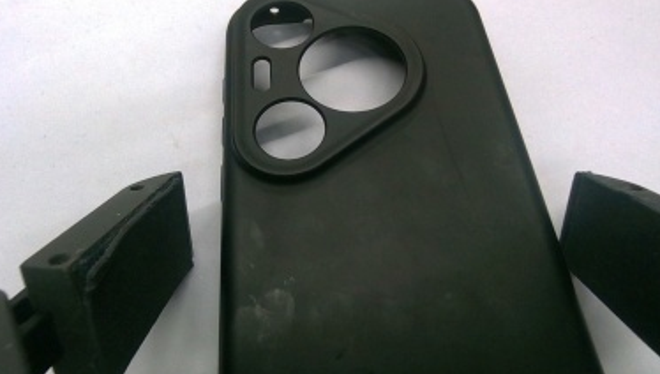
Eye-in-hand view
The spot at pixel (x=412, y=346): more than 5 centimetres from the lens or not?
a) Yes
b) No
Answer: a
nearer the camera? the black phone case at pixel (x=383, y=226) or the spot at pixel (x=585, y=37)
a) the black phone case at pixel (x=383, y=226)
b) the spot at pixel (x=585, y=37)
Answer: a
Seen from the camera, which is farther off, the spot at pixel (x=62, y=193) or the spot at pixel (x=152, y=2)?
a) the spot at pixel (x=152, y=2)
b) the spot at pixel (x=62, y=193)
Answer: a
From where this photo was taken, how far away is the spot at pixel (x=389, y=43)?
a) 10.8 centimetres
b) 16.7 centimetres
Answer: a
